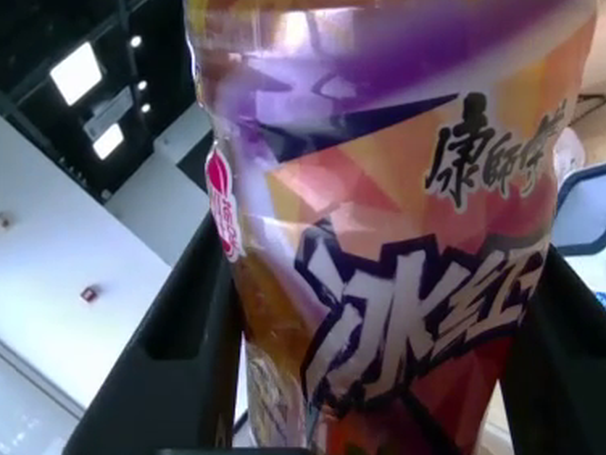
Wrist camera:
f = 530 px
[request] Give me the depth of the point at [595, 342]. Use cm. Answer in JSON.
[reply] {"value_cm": 8}
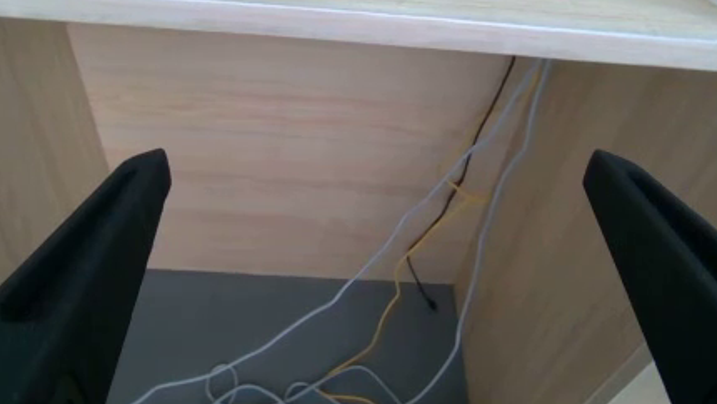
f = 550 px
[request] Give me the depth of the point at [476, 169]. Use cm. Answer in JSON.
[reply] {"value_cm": 103}
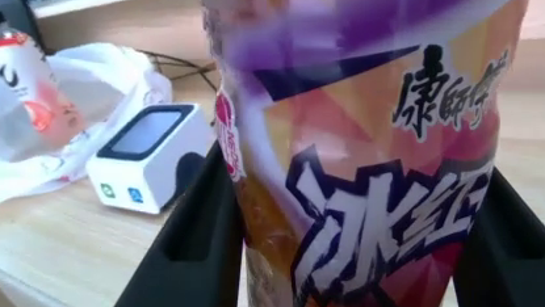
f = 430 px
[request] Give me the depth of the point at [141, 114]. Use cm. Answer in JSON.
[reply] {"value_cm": 51}
